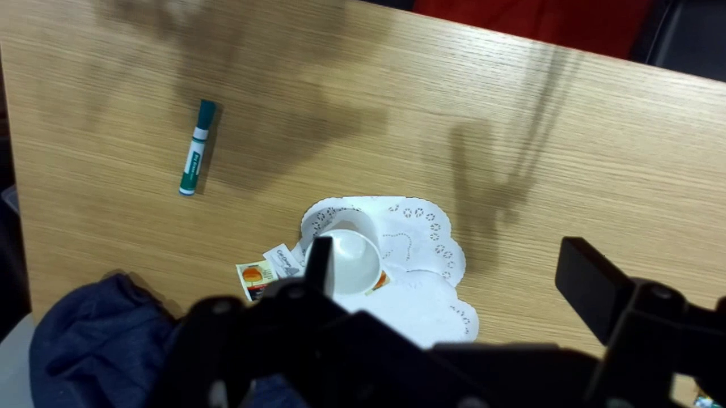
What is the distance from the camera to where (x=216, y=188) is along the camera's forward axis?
1.903 ft

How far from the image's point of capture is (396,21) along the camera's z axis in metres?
0.490

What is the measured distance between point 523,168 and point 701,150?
220 millimetres

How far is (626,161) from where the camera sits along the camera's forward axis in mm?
542

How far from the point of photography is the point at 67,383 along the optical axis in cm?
65.0

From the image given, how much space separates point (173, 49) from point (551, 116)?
47.5 centimetres

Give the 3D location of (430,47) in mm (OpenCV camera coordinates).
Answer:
(77, -190, 500)

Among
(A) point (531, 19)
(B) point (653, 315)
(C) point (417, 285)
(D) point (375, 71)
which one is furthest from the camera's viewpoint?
(A) point (531, 19)

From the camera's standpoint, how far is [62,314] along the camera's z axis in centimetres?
66.0

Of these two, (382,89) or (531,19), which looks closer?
(382,89)

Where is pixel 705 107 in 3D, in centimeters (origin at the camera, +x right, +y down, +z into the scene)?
(41.7, -12.0, 51.2)

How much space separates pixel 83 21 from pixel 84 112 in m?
0.112

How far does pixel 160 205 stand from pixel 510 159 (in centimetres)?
49.0

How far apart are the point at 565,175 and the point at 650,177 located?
109mm

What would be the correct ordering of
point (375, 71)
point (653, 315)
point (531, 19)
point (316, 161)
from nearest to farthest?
point (653, 315), point (375, 71), point (316, 161), point (531, 19)

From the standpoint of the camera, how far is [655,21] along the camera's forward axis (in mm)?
751

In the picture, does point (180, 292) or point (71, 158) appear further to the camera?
point (180, 292)

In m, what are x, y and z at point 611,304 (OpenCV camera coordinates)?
(0.074, 0.030, 0.126)

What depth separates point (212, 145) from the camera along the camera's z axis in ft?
1.817

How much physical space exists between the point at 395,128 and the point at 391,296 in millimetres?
261

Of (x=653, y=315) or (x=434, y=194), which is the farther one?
(x=434, y=194)

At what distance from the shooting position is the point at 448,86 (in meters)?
0.516

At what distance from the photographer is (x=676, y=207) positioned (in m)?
0.563
